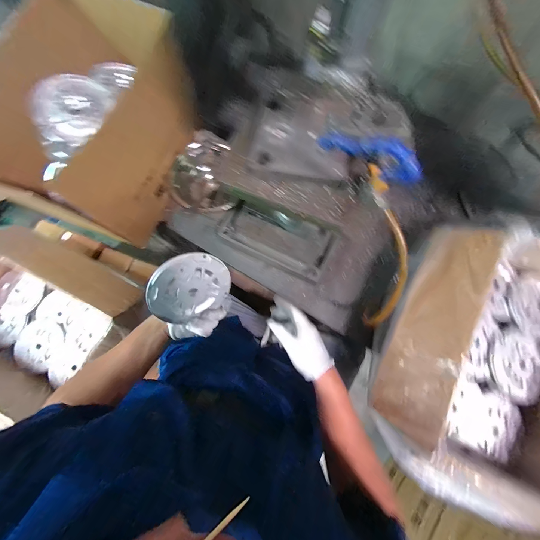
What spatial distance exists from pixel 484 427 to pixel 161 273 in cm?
69.6

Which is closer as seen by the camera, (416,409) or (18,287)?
(416,409)

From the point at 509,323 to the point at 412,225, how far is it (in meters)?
0.329

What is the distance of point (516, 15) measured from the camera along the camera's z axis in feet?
2.219

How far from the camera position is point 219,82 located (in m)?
0.775

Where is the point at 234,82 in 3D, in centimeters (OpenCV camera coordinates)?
(-11.7, -61.8, 79.5)

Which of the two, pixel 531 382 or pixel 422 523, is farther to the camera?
pixel 422 523

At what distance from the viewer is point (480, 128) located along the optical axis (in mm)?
802

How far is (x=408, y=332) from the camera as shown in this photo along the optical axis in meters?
0.482

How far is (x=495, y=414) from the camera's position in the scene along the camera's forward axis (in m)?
0.498

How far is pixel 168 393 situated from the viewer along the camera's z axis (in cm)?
31.5

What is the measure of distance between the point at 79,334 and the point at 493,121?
1.395 meters

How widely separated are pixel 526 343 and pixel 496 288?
12.6 centimetres

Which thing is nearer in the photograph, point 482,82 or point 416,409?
point 416,409

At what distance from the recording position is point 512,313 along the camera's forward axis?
53.1 cm

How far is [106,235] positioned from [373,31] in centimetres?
114.9

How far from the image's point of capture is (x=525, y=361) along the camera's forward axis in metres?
0.506

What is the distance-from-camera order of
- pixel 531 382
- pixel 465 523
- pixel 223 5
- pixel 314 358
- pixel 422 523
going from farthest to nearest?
1. pixel 422 523
2. pixel 465 523
3. pixel 223 5
4. pixel 531 382
5. pixel 314 358

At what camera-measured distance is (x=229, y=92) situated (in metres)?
0.810

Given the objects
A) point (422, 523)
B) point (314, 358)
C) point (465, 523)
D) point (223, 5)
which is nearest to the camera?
point (314, 358)

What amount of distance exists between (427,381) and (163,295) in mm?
478

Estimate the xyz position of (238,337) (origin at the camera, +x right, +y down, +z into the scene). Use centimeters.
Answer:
(-7.7, 16.4, 58.4)

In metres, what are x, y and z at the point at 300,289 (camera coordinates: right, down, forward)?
(0.082, 0.053, 0.655)
